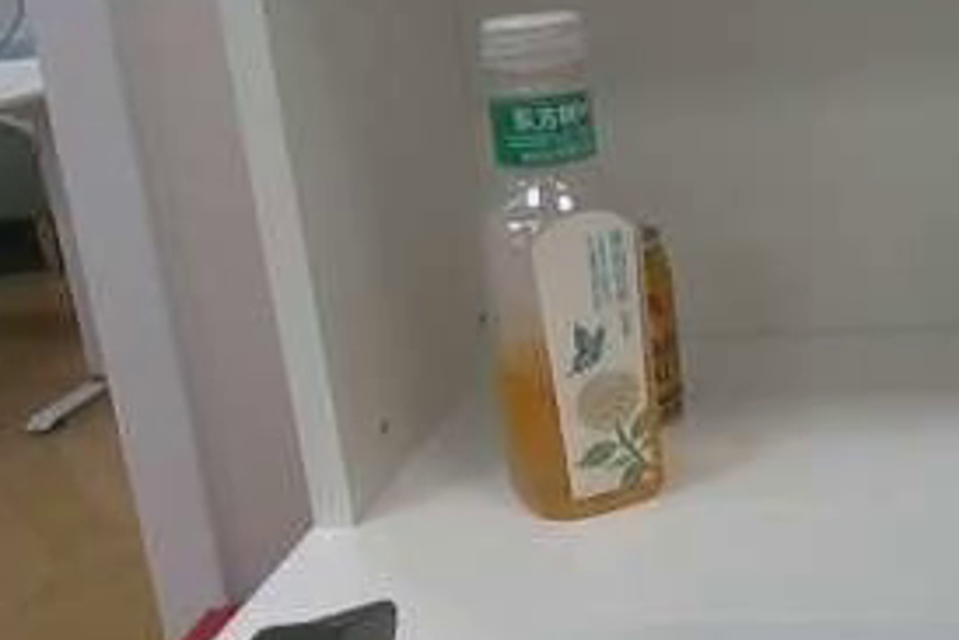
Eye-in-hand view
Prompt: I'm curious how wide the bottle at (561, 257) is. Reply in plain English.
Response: The real-world width of the bottle at (561, 257) is close to 60mm.

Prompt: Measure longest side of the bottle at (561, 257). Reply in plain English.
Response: The length of the bottle at (561, 257) is about 204mm.

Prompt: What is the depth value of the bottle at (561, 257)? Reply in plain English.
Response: From the look of it, the bottle at (561, 257) is 540mm from the camera.

